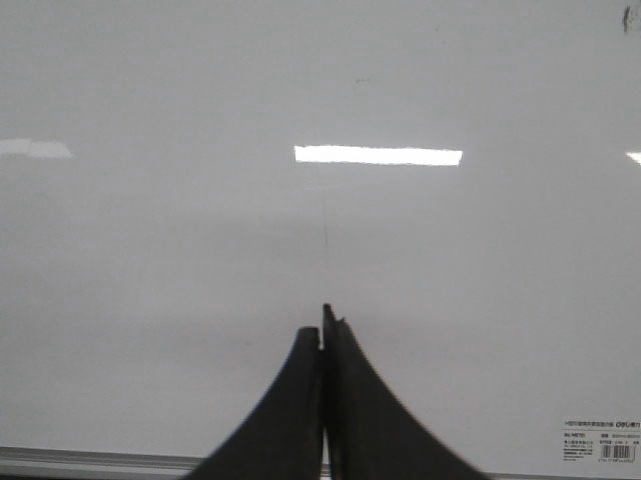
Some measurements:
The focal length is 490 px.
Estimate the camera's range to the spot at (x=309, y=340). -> about 0.104 metres
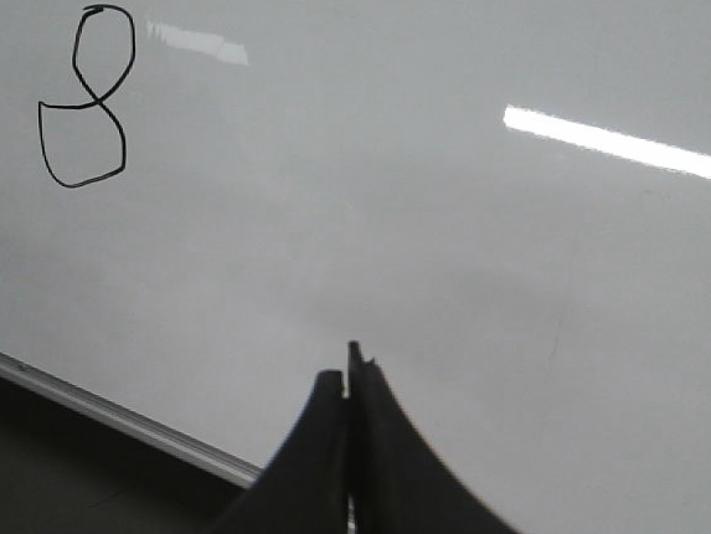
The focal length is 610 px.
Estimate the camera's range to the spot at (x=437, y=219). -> about 0.359 metres
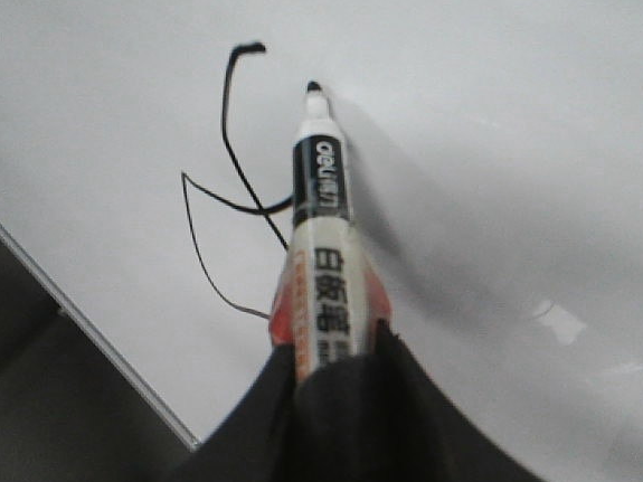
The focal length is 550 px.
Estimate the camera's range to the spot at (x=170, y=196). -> about 0.254 metres
